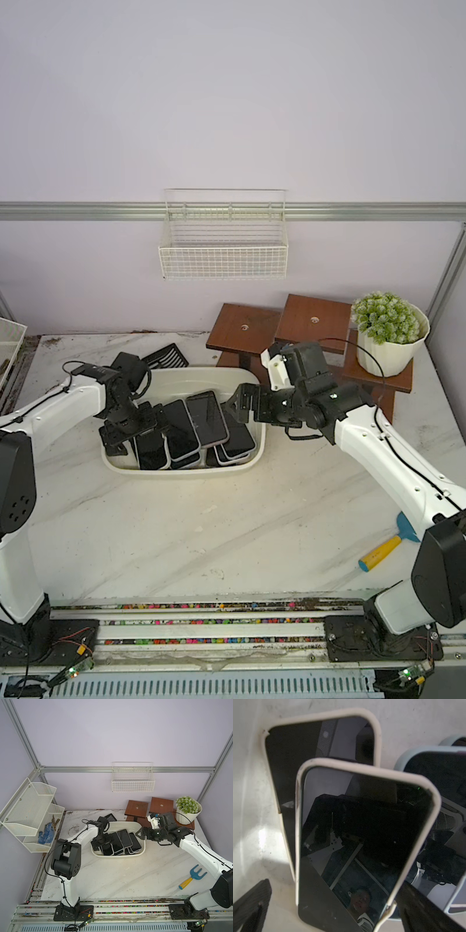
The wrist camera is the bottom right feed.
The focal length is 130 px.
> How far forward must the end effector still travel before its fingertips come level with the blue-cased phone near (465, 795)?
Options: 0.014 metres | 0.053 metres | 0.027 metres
0.014 metres
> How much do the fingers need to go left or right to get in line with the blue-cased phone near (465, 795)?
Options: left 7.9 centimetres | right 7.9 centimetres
right 7.9 centimetres
